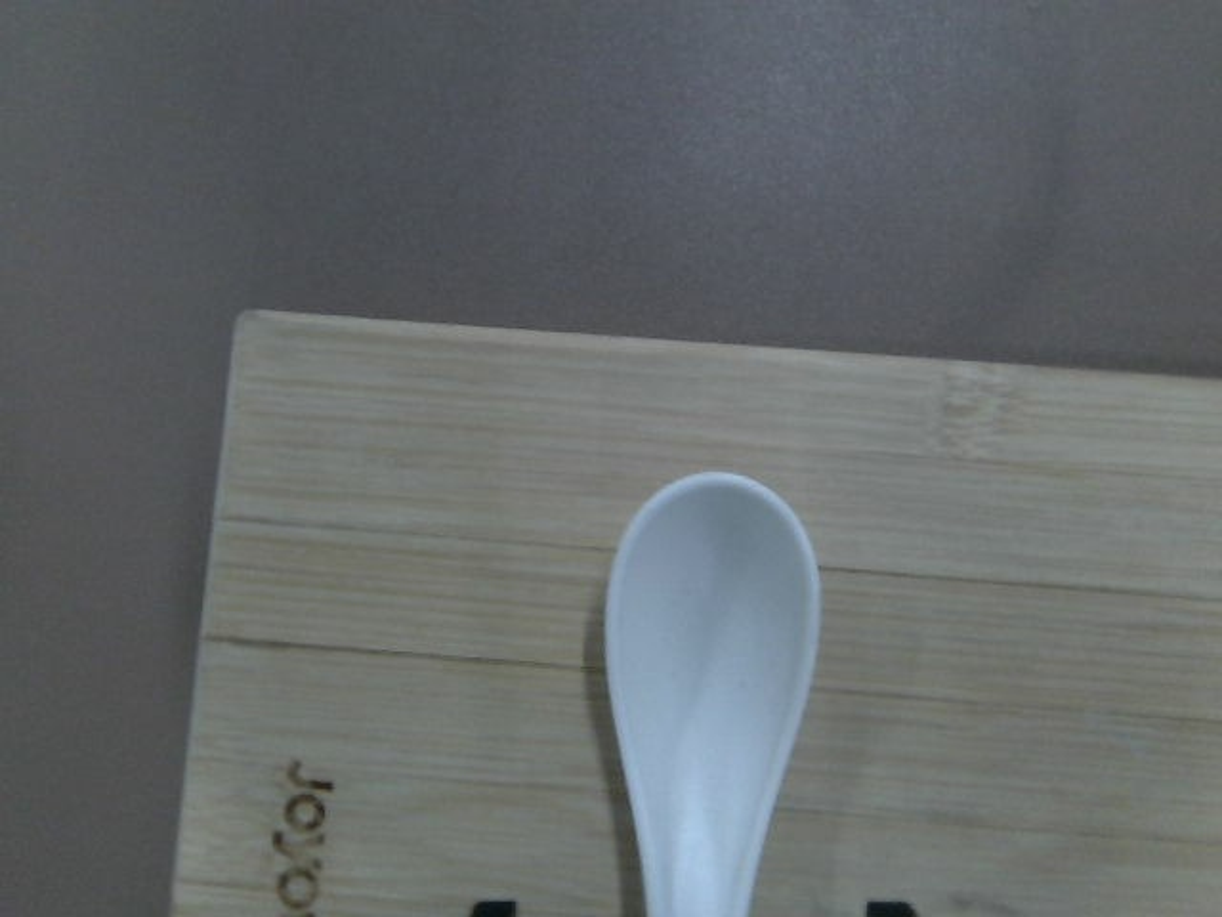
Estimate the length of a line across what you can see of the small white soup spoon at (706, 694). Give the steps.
Real size ~ 3.6 cm
Opposite edges: (610, 694), (808, 694)
Apparent size = 808 - 610 = 198 px
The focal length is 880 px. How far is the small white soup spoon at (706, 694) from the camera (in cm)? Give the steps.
Depth = focal length * real size / apparent size = 880 * 3.6 / 198 = 16.0 cm
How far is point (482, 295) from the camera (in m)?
0.183
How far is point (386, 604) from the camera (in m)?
0.170
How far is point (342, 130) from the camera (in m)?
0.186
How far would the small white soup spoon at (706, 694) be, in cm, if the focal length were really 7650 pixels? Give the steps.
Depth = focal length * real size / apparent size = 7650 * 3.6 / 198 = 139.1 cm
